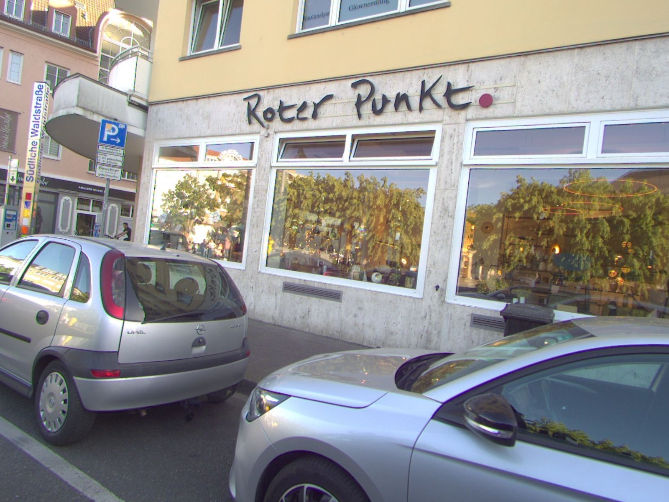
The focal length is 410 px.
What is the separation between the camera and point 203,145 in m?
9.00

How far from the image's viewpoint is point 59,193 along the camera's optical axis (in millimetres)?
23537

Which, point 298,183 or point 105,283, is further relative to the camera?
point 298,183

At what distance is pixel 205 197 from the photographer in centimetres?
1125

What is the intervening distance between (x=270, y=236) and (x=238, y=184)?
8.87 m

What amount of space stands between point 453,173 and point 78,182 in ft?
80.6

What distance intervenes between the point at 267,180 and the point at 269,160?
387 millimetres

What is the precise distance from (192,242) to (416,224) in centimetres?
2077

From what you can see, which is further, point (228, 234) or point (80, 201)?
point (80, 201)

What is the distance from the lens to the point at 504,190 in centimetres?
1092

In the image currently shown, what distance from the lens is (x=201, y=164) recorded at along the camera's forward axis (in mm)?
8963

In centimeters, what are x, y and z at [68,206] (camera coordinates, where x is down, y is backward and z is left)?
(-249, -2380, 1531)

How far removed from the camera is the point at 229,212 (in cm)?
1575

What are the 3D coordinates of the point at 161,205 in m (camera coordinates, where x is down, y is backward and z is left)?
(-1.07, -10.01, 4.20)

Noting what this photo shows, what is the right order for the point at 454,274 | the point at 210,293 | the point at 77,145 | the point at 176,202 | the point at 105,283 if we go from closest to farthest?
1. the point at 105,283
2. the point at 210,293
3. the point at 454,274
4. the point at 176,202
5. the point at 77,145

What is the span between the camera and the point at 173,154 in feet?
33.4

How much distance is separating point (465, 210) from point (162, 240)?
727 centimetres

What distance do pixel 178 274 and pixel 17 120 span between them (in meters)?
25.5

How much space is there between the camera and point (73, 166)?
2391 cm

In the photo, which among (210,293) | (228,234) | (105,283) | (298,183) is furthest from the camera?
(298,183)

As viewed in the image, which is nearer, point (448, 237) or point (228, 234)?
point (448, 237)

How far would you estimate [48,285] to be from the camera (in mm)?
3400

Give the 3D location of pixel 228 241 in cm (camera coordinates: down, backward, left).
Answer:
(-18, -847, 216)
